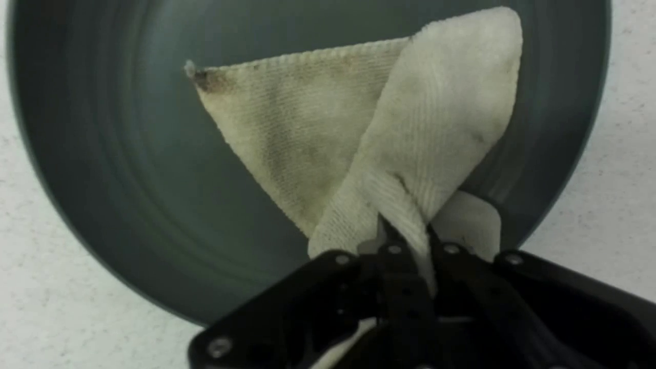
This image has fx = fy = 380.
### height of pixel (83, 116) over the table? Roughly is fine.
2 cm.

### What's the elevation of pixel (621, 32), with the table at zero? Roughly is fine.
0 cm.

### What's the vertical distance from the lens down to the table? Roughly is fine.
19 cm.

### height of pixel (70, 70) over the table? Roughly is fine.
2 cm.

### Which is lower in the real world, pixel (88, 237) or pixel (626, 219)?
Pixel (626, 219).

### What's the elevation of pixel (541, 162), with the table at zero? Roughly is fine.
2 cm.

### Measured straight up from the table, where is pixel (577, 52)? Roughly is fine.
2 cm.

